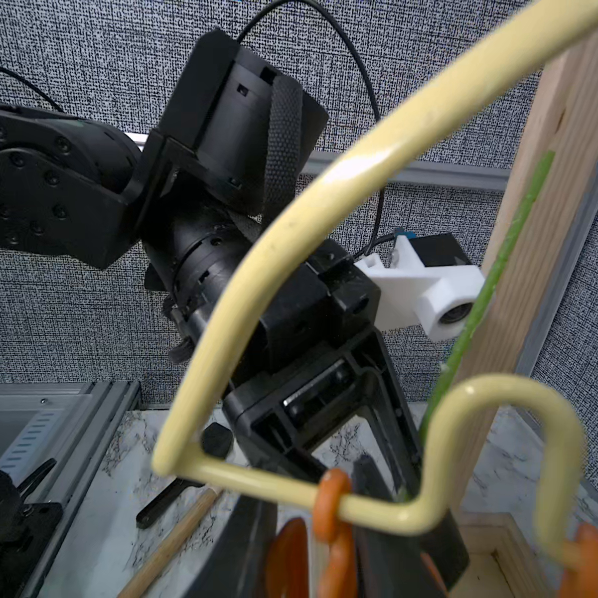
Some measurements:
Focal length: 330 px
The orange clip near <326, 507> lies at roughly 7.1 cm from the camera.
